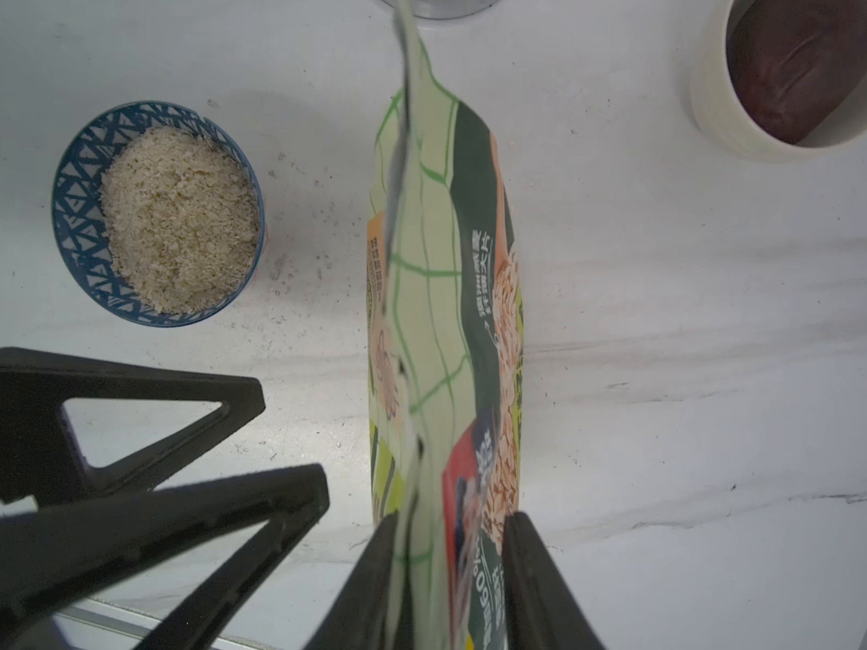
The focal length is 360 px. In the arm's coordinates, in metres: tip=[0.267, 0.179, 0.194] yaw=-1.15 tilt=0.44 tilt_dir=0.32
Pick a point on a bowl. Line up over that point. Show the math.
Bowl: at (77, 220)
Where the gripper would land: (447, 390)
Gap right in the image ≈ -0.217 m
Gap up in the image ≈ 0.104 m
Image right, in the arm's axes = (cos(yaw), sin(yaw)) = (cos(-1.15), sin(-1.15)) = (0.408, -0.913)
Image up, in the arm's axes = (-sin(yaw), cos(yaw)) = (0.913, 0.408)
Move = gap right × image right + gap up × image up = -0.217 × (0.408, -0.913) + 0.104 × (0.913, 0.408) = (0.006, 0.241) m
Target = tip + move = (0.267, 0.179) + (0.006, 0.241) = (0.273, 0.420) m
Length of the move = √(0.006² + 0.241²) = 0.241 m
Lined up before moving (within 0.02 m)? 0.241 ≥ 0.02, so no
